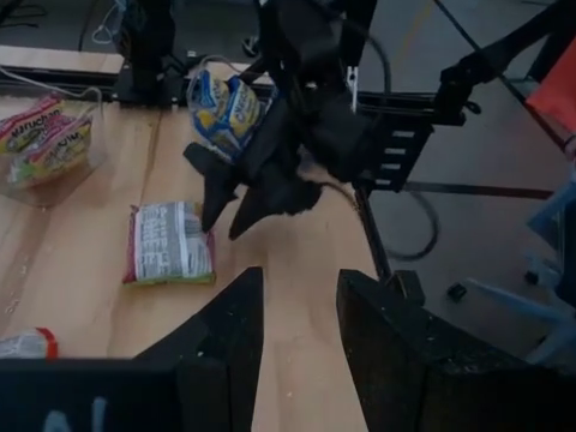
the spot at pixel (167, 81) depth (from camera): 73 cm.
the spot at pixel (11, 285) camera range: 44 cm.
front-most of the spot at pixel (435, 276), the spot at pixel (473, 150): The spot at pixel (435, 276).
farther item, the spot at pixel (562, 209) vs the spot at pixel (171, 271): The spot at pixel (562, 209).
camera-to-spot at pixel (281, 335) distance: 46 cm.
